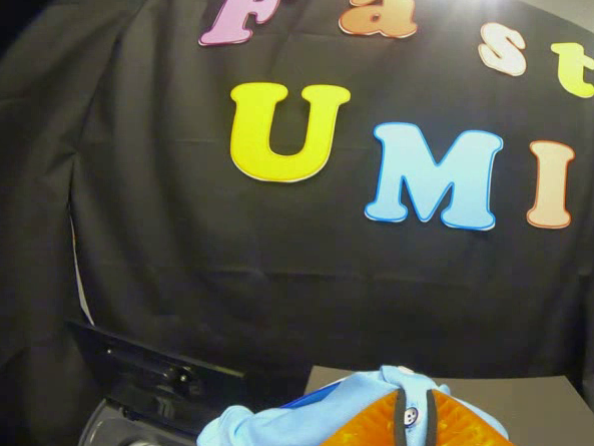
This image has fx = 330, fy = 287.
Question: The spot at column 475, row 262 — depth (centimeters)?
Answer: 81.0

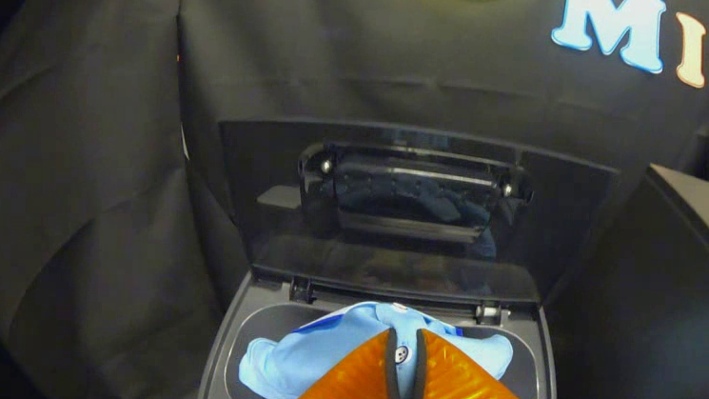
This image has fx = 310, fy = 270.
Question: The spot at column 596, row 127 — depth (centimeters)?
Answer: 63.7

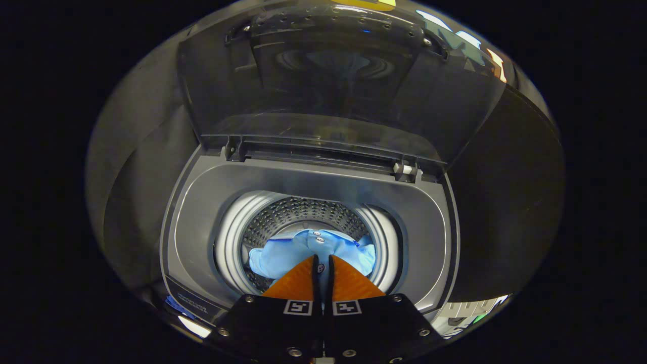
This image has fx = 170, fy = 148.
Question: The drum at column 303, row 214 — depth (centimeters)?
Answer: 23.3

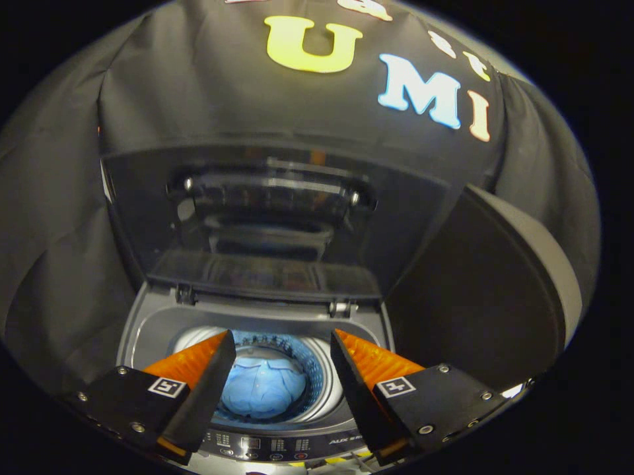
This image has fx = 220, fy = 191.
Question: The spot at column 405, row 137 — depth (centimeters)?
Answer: 65.5

